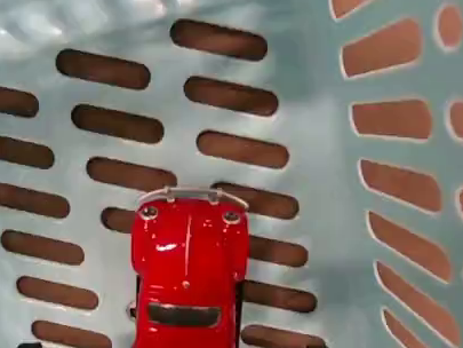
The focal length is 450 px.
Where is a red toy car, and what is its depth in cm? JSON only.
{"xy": [189, 317], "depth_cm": 15.2}
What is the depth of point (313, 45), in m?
0.166
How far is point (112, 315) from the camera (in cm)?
19.8
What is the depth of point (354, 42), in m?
0.138
